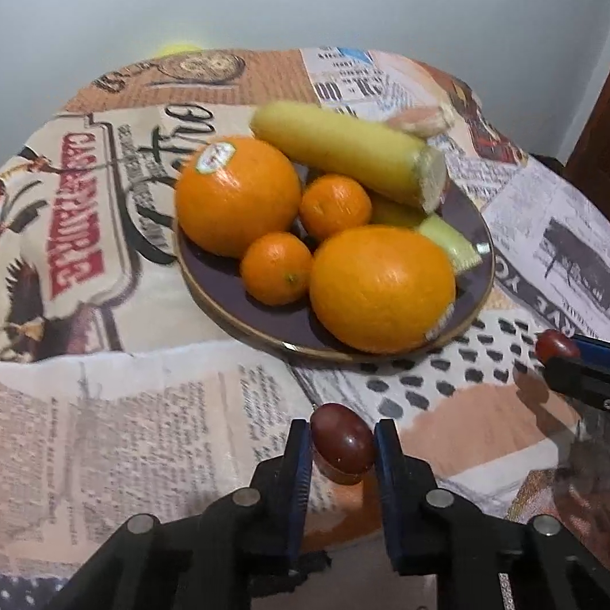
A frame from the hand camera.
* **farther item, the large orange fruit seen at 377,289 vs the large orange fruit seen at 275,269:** large orange fruit seen at 275,269
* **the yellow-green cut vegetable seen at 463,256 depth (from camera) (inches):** 6.5
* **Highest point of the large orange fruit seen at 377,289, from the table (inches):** 2.0
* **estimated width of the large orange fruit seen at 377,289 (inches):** 2.3
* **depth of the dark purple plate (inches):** 6.2
